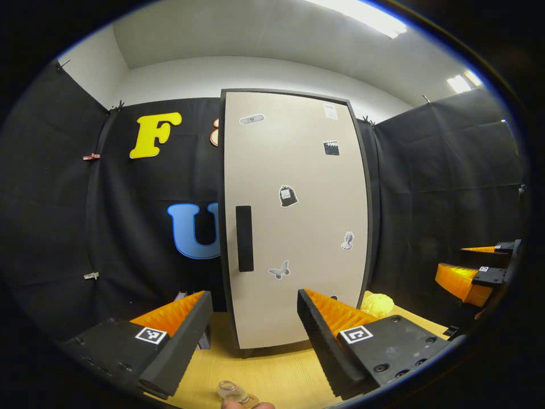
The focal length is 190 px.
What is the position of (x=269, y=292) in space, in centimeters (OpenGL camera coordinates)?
(-0.1, -23.6, -38.4)

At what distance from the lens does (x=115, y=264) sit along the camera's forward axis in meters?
0.635

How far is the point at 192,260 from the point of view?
769 millimetres

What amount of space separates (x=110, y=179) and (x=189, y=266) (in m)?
0.668

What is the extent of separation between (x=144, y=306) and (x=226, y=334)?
52.9cm

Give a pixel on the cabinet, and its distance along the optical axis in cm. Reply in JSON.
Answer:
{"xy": [294, 216], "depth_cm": 40.6}

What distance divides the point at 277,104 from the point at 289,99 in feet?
0.150

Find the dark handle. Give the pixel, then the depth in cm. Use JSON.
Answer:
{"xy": [244, 238], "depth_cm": 38.1}

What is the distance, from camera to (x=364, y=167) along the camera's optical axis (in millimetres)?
455

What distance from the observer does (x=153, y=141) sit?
74.8 cm

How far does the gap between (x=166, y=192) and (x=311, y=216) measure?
0.691 meters

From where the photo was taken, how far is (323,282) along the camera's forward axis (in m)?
0.410

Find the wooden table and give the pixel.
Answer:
(277, 375)

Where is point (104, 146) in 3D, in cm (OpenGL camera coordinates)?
(-93.2, 38.7, -64.2)

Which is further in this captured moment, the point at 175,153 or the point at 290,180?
the point at 175,153

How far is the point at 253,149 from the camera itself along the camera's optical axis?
40.0 centimetres

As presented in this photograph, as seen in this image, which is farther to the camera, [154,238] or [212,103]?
[212,103]

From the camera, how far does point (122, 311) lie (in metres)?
0.592

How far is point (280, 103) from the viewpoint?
0.430 meters

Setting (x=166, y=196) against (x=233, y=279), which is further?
(x=166, y=196)
